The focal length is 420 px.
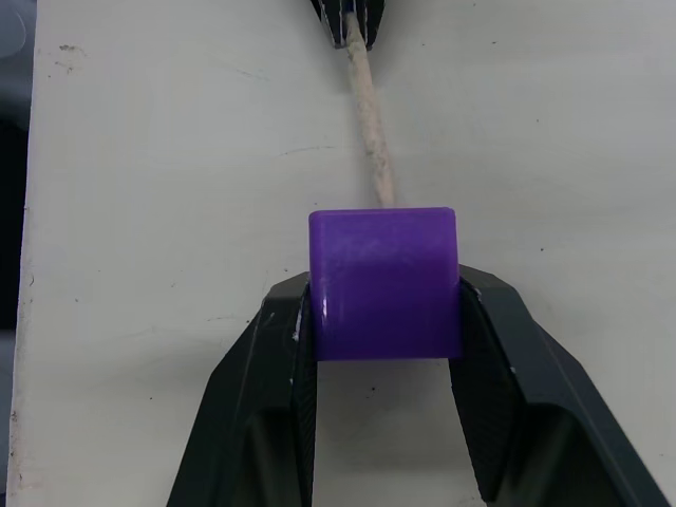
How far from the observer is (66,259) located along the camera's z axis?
109 mm

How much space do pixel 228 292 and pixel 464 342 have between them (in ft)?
0.199

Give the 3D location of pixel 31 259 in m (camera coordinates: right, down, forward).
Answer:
(-0.082, 0.002, 0.109)

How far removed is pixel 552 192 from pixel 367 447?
0.083 m

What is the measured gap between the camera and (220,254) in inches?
4.34

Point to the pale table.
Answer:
(158,158)

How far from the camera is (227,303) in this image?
107 millimetres

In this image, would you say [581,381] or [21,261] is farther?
[21,261]

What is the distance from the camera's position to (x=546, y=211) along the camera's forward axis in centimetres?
11.2

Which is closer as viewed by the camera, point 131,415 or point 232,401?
point 232,401

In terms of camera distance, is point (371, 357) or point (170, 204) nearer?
point (371, 357)

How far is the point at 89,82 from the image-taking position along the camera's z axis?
0.401 ft

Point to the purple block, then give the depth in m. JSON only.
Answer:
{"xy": [383, 282], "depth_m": 0.080}

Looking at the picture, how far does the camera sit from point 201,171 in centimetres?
11.5

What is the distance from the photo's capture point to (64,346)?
104 mm

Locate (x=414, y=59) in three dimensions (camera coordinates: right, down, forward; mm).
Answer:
(22, -56, 120)

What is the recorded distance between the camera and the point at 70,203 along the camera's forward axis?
113mm
